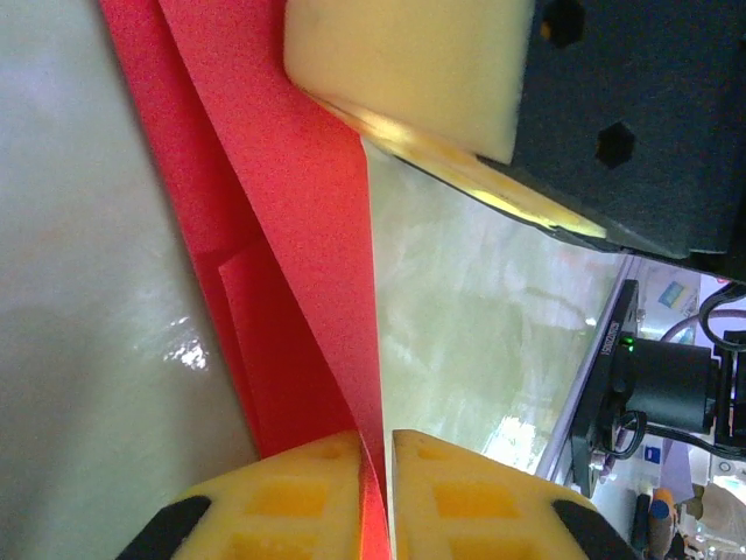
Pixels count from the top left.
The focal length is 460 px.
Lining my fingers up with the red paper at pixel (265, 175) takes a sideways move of 1.9 cm left.
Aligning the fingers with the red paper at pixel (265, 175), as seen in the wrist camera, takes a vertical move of 5.1 cm up.
